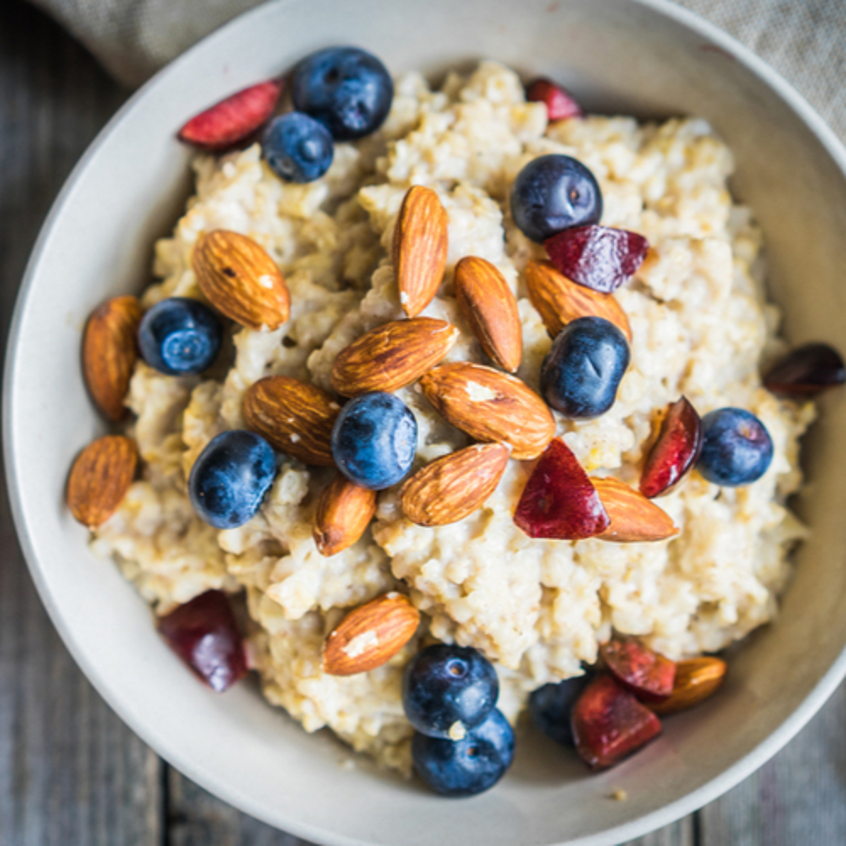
Query: Relative to the camera, is the point at x=479, y=46 nearer than the almond @ x=491, y=406?
Result: no
Query: I'd like the distance from the camera to the red dried fruit piece @ x=232, y=117. In mm, please.
Result: ~220 mm
Query: How far is the red dried fruit piece @ x=232, y=117 located from the blueberry @ x=466, y=758? In mm, please.
Result: ~119 mm
Query: How much distance separates the camera from the blueberry @ x=466, y=758? In mm, please.
Result: ~208 mm
Query: Q: distance between the point at x=142, y=393 and the almond @ x=491, y=406? In mm, please.
Result: ~66 mm
